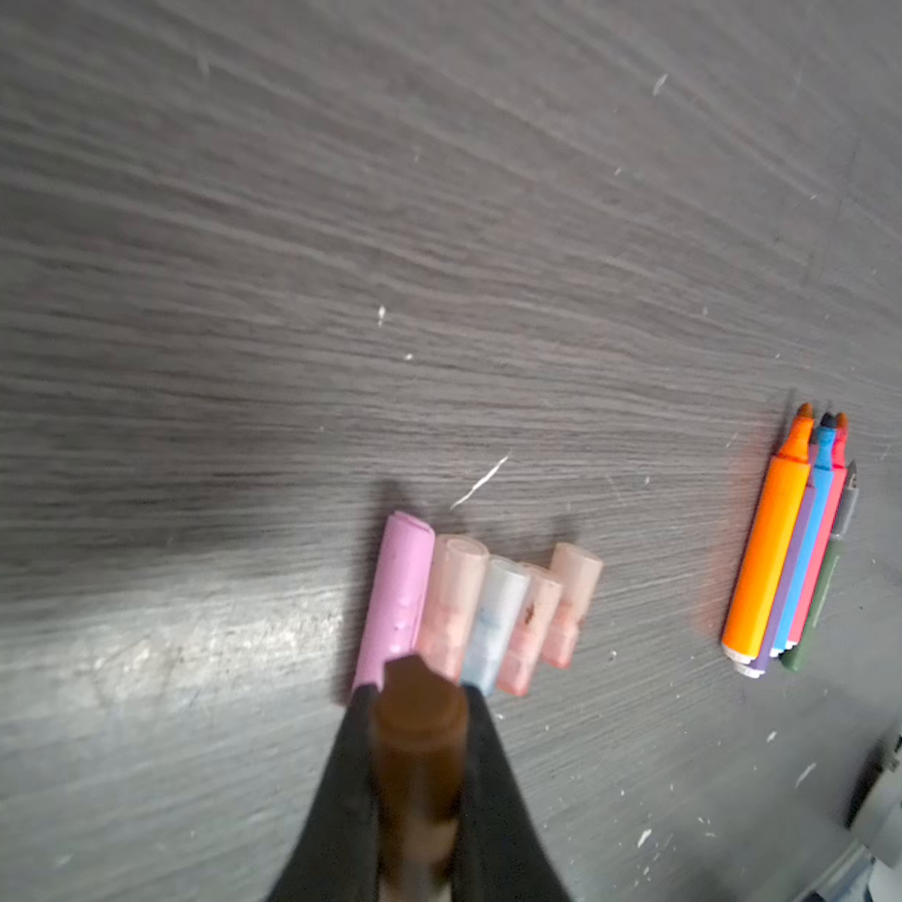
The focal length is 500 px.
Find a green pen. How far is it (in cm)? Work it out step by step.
Location: (852, 496)
Edges: (788, 669), (856, 477)
Span in the image = √((856 − 788)² + (669 − 477)²) = 204 px
Actual span ≈ 11.5 cm
Depth = focal length × actual span ÷ span in the image = 500 × 11.5 ÷ 204 = 28.2 cm
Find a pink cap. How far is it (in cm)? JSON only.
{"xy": [576, 568], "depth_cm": 16.5}
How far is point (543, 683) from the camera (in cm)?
18.9
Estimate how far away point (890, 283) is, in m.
0.276
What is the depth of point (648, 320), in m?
0.174
